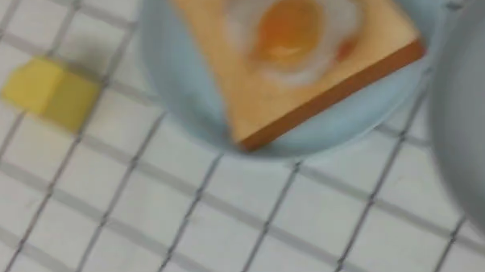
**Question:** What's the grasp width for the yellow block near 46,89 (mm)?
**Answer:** roughly 34 mm

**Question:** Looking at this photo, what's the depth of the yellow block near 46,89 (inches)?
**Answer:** roughly 17.1 in

